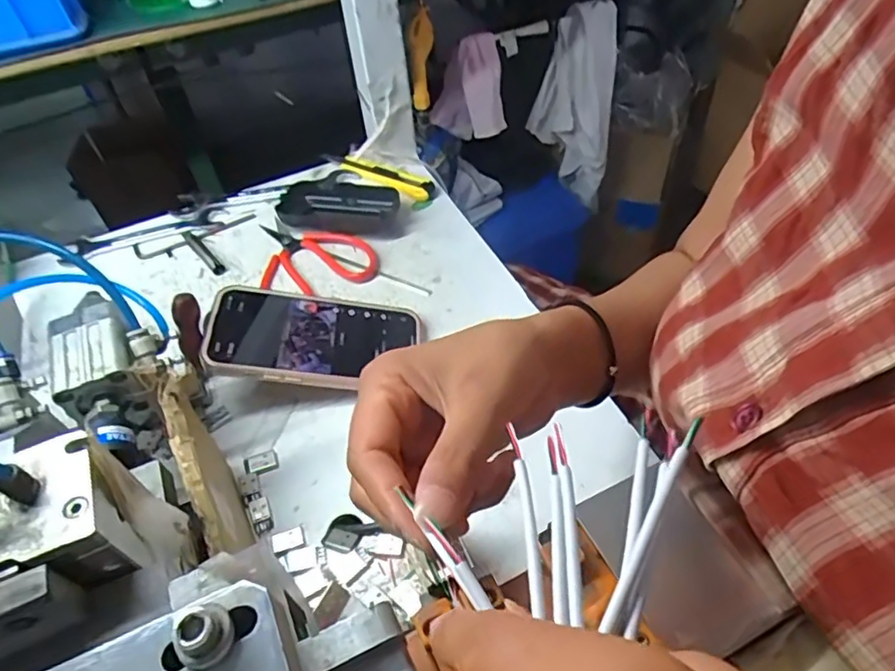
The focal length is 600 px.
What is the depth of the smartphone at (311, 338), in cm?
43.4
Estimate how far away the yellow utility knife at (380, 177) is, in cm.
60.2
